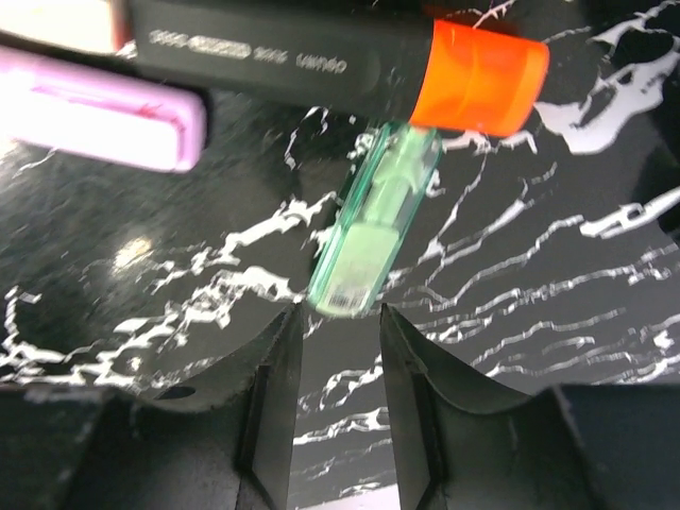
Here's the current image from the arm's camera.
- How far across, left or right, is the pink marker at column 74, row 108 from the jaws (centimetres)?
= 6.8 to the left
- how far ahead along the gripper direction is the pink marker at column 74, row 108
Use centimetres.
= 1.7
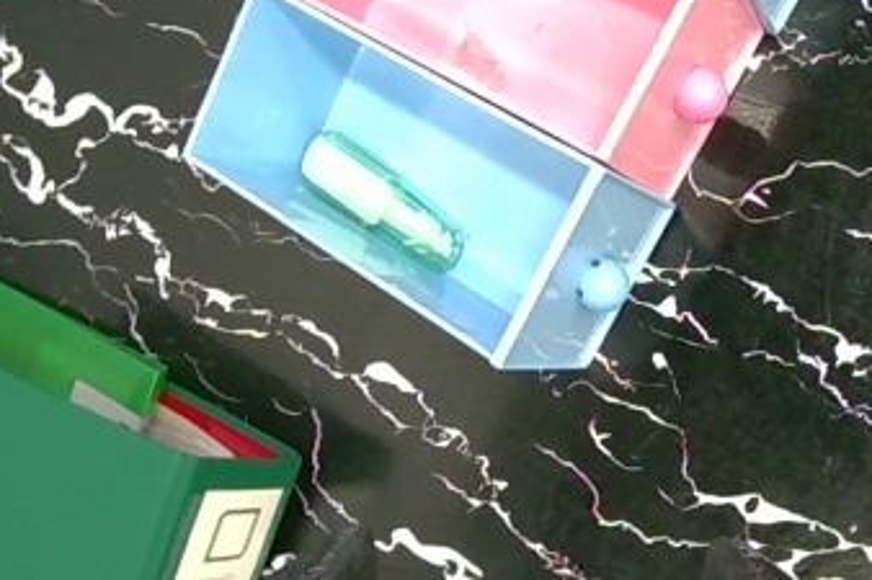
- How far across, left or right, is the pink bin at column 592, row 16 from the jaws (centimetres)?
= 1.5 to the right
- how far ahead along the gripper direction is the pink bin
Use centimetres.
= 30.0
